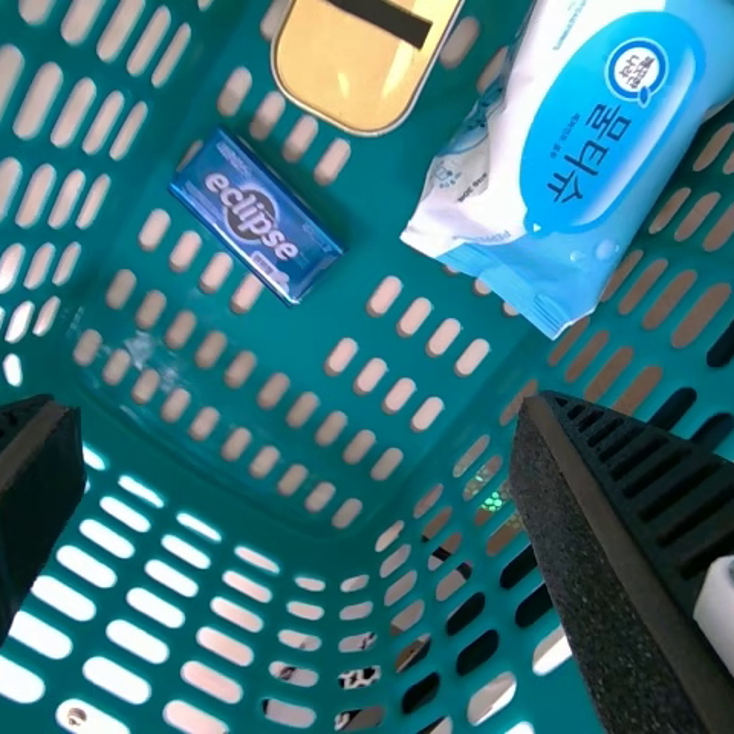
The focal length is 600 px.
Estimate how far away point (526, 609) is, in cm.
19.6
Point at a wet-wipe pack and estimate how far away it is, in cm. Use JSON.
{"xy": [597, 147], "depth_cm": 21.6}
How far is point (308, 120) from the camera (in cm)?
27.3
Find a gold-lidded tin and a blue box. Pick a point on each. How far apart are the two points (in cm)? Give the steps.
Gold-lidded tin: pixel (360, 61), depth ≈ 21.7 cm
Blue box: pixel (256, 216), depth ≈ 26.3 cm
Gap across the image ≈ 6.3 cm
Depth gap = 26.3 - 21.7 = 4.6 cm
Straight-line distance = √(gap across the image² + depth gap²) = √(6.3² + 4.6²) = 7.8 cm
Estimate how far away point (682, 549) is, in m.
0.073
